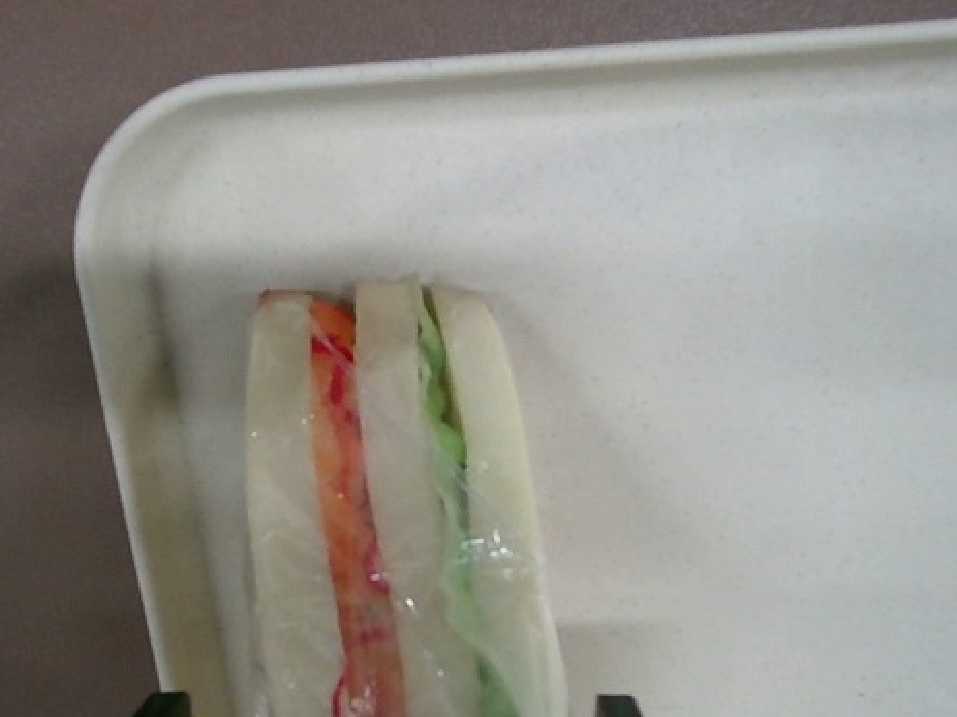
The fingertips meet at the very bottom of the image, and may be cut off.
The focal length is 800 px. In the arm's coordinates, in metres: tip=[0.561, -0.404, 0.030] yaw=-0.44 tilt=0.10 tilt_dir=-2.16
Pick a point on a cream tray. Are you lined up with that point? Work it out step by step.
Cream tray: pixel (784, 327)
Going straight down, the gripper lands at: (398, 715)
Error right in the image ≈ 0.081 m
Error up in the image ≈ 0.075 m
Image right, in the arm's axes = (cos(yaw), sin(yaw)) = (cos(-0.44), sin(-0.44)) = (0.905, -0.426)
Image up, in the arm's axes = (-sin(yaw), cos(yaw)) = (0.426, 0.905)
Move = error right * image right + error up * image up = 0.081 * (0.905, -0.426) + 0.075 * (0.426, 0.905) = (0.105, 0.033) m
New position = tip + move = (0.561, -0.404) + (0.105, 0.033) = (0.666, -0.371) m
Distance to move = sqrt(0.105^2 + 0.033^2) = 0.110 m
Lined up (within 0.02 m)? 0.110 >= 0.02, so no
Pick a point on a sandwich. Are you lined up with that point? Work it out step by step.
Sandwich: pixel (391, 552)
Going straight down, the gripper lands at: (398, 715)
Error right in the image ≈ 0.001 m
Error up in the image ≈ 0.044 m
Image right, in the arm's axes = (cos(yaw), sin(yaw)) = (cos(-0.44), sin(-0.44)) = (0.905, -0.426)
Image up, in the arm's axes = (-sin(yaw), cos(yaw)) = (0.426, 0.905)
Move = error right * image right + error up * image up = 0.001 * (0.905, -0.426) + 0.044 * (0.426, 0.905) = (0.020, 0.039) m
New position = tip + move = (0.561, -0.404) + (0.020, 0.039) = (0.581, -0.365) m
Distance to move = sqrt(0.020^2 + 0.039^2) = 0.044 m
Lined up (within 0.02 m)? 0.044 >= 0.02, so no
